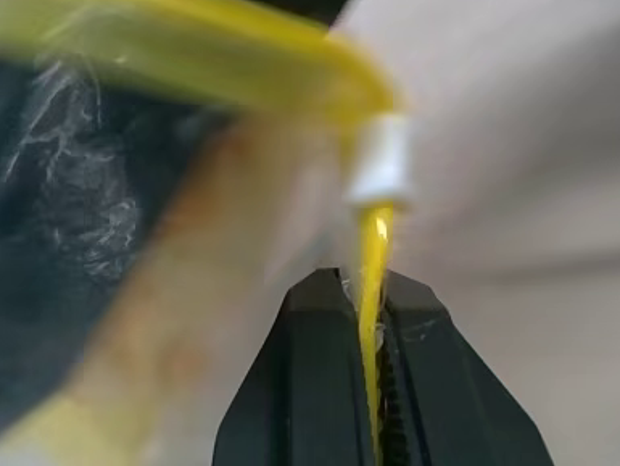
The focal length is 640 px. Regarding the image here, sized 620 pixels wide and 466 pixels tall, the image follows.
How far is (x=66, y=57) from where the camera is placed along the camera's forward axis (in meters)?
0.083

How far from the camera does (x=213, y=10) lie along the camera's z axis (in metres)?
0.078

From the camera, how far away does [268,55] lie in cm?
7.8

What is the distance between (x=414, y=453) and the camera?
6.3 centimetres

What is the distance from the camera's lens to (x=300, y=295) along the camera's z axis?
7.9 cm

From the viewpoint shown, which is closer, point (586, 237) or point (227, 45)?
point (227, 45)

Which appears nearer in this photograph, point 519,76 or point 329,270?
point 329,270

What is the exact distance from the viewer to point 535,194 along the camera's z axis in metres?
0.168

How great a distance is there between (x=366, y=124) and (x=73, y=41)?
0.128 ft

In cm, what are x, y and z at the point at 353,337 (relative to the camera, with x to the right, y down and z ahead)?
(0.5, 1.2, 7.2)

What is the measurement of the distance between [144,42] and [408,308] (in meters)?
0.046

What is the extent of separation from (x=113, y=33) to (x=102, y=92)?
1.1 centimetres

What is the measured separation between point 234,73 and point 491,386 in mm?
48

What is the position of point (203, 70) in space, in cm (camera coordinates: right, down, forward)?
(-1.4, -2.1, 8.0)

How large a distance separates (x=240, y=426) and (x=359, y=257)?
0.024 meters

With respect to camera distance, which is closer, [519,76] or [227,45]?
[227,45]

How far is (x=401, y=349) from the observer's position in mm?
72

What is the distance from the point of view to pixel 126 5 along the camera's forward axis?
0.076m

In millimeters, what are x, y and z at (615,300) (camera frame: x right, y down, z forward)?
(64, 14, 136)

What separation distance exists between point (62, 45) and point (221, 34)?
22 mm

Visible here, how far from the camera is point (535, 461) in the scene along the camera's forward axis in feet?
0.208
